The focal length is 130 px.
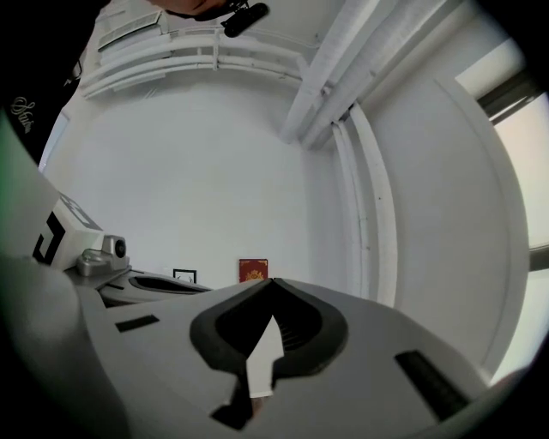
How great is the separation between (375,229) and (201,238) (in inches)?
39.28

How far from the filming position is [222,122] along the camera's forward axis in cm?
94.2

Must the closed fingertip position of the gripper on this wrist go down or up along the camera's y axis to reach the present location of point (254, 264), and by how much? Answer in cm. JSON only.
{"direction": "down", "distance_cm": 23.9}

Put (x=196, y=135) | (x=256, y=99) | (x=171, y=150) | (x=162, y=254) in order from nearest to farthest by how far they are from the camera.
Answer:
(x=162, y=254) → (x=171, y=150) → (x=196, y=135) → (x=256, y=99)

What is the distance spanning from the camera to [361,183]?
667 millimetres

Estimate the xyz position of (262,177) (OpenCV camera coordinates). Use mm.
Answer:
(-106, -294, 934)

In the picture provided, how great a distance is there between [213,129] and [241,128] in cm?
24.3

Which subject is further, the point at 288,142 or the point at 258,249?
the point at 288,142

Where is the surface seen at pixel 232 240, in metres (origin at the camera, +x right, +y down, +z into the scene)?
(-0.283, 0.153, 0.792)

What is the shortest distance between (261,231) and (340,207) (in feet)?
2.361

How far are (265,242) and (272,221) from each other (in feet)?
0.487

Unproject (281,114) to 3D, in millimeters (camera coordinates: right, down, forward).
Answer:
(47, -1061, 1138)

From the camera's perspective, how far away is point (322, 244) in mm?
951

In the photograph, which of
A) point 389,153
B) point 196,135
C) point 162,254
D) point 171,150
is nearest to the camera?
point 389,153

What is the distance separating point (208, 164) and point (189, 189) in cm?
22.8

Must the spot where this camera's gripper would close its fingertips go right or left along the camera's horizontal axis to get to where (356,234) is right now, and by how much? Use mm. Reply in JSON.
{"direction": "right", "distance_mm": 459}

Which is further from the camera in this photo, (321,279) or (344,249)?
(344,249)

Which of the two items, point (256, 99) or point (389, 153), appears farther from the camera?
point (256, 99)

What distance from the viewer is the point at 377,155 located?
1.798ft

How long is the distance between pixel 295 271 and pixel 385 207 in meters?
0.669

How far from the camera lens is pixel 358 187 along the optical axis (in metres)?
0.661

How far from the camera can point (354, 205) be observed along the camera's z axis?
27.10 inches

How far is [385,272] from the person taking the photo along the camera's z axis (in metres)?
0.467

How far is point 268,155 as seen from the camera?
0.987 m

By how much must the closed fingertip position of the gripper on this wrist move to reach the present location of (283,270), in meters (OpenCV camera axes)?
(0.049, 0.313, 0.728)

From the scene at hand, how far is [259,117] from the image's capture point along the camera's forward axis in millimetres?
1054

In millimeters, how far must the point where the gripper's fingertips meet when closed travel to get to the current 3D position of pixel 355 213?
738
